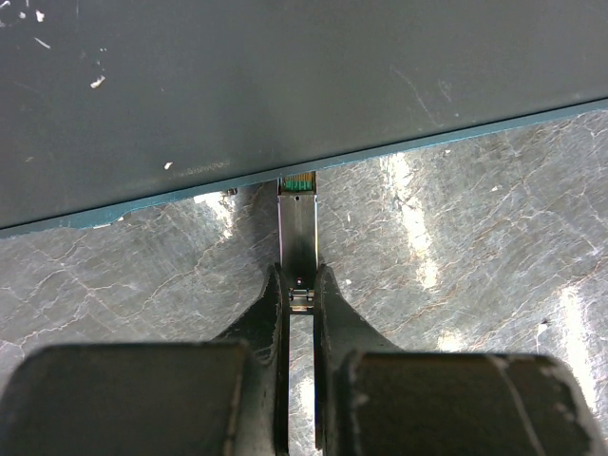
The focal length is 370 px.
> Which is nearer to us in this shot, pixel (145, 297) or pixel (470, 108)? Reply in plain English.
Pixel (470, 108) is the nearer one.
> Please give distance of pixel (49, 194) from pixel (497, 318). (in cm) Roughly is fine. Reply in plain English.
Straight line: 17cm.
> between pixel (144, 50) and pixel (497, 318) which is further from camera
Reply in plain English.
Pixel (497, 318) is further.
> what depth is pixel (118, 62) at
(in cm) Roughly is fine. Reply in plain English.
Close to 9cm.
